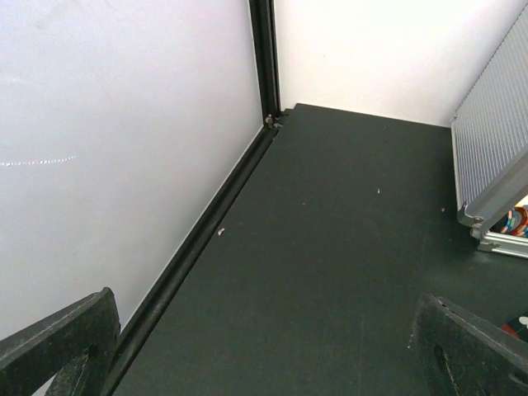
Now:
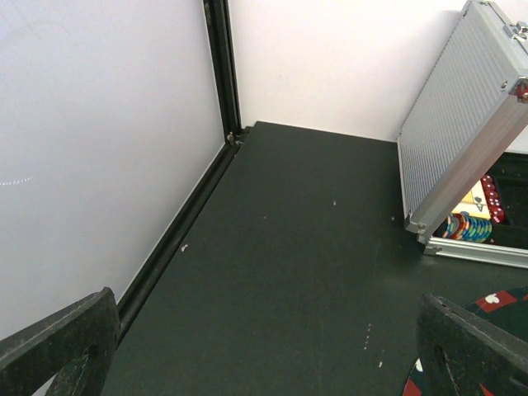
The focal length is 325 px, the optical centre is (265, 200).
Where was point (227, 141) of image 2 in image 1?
[265, 124]
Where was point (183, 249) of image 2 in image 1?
[220, 233]
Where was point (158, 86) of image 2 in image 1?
[199, 64]
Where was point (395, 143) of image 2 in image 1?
[449, 129]
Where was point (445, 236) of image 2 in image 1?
[503, 231]
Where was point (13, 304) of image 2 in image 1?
[58, 279]
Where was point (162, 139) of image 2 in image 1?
[202, 120]
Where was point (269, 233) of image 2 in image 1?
[308, 220]
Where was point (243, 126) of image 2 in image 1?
[283, 108]
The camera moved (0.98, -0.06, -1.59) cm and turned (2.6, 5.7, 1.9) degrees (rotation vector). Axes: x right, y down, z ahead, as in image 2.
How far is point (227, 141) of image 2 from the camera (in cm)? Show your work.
In image 1: (265, 124)
Lens distortion: small
Corrected for the turn = (265, 124) rotated by (-2.6, -5.7, -1.9) degrees = (230, 140)
Parallax in x = 230 − 227 = 3 px, too small to triangulate
Depth ≈ 66.7 cm
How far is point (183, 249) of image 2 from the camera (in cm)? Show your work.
In image 1: (220, 233)
Lens distortion: small
Corrected for the turn = (220, 233) rotated by (-2.6, -5.7, -1.9) degrees = (188, 251)
Parallax in x = 188 − 183 = 5 px, too small to triangulate
Depth ≈ 43.8 cm
